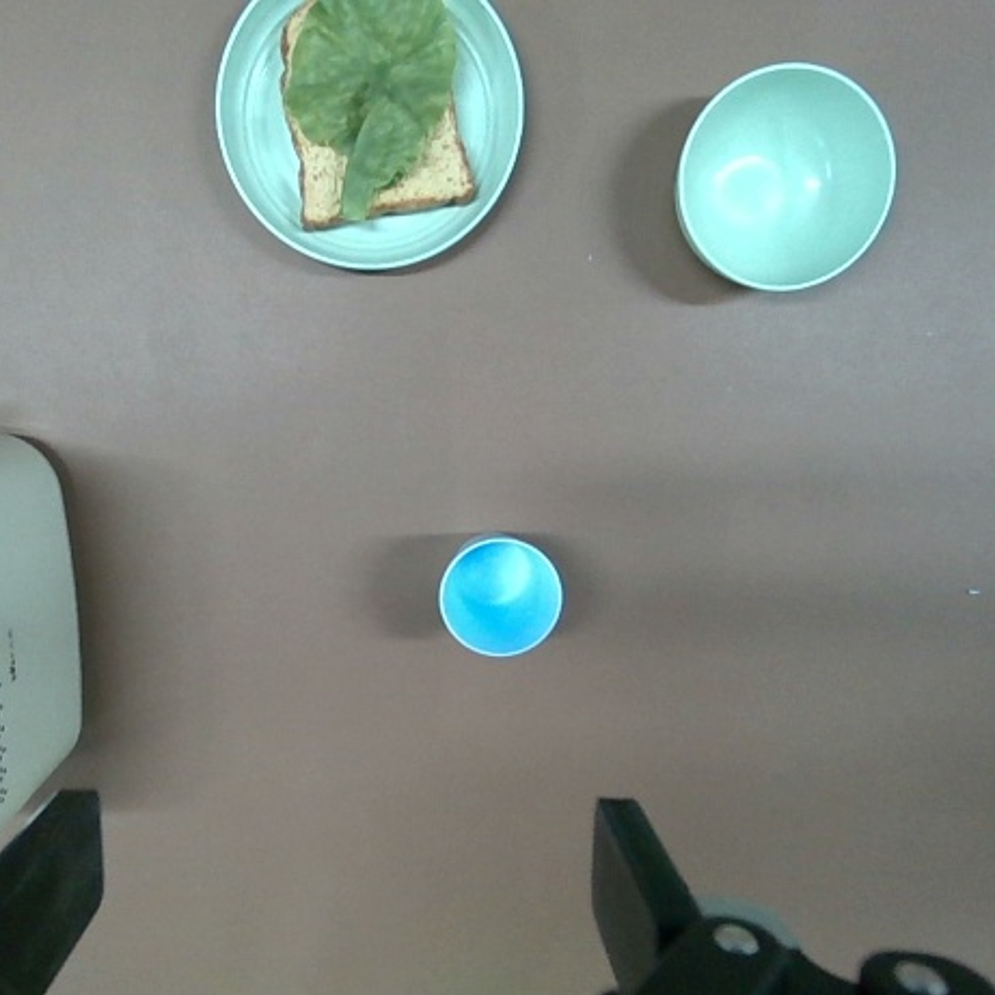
Forward gap along the gripper's pointing direction between gripper tips and the bright-blue cup at x=503, y=592 (m)? Answer in a sentence.
Moving straight along its axis, the tool tip reaches the level of the bright-blue cup at x=503, y=592 after 0.437 m.
Work out how far left or right the bright-blue cup at x=503, y=592 is from the claw. I need it in m. Answer in a sentence.
Centering the tool tip on the bright-blue cup at x=503, y=592 calls for a sideways translation of 0.083 m right.
